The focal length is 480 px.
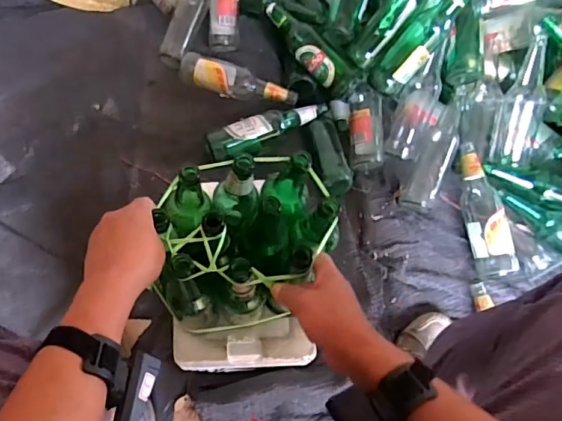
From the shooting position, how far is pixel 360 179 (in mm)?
1064

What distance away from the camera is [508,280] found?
3.246 ft

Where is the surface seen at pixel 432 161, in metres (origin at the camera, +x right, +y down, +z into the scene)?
(0.293, -0.095, 1.020)

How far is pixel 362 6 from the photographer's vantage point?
39.88 inches

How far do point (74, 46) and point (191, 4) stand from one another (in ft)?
0.945

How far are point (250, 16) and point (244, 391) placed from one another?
2.728ft

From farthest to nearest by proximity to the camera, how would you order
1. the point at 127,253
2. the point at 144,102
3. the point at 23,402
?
the point at 144,102, the point at 127,253, the point at 23,402

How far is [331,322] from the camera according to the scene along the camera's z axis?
0.479 m

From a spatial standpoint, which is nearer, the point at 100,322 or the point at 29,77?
the point at 100,322

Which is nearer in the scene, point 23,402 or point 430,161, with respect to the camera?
point 23,402

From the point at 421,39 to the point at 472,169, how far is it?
0.271 m

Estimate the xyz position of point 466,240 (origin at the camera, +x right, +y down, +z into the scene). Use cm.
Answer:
(35.3, 6.1, 100.5)

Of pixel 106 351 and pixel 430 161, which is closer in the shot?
pixel 106 351

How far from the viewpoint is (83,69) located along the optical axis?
3.459ft

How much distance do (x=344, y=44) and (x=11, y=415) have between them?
2.965 ft

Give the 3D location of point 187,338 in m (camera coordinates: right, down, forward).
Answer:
(-0.151, 0.204, 0.742)

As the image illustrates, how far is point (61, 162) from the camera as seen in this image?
960 millimetres

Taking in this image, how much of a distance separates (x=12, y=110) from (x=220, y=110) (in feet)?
1.527

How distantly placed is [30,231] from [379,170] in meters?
0.726

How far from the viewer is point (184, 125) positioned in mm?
1032

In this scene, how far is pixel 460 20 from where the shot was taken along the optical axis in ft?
3.304

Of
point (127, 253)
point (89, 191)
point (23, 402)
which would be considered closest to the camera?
point (23, 402)

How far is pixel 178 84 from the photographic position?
1.077 meters
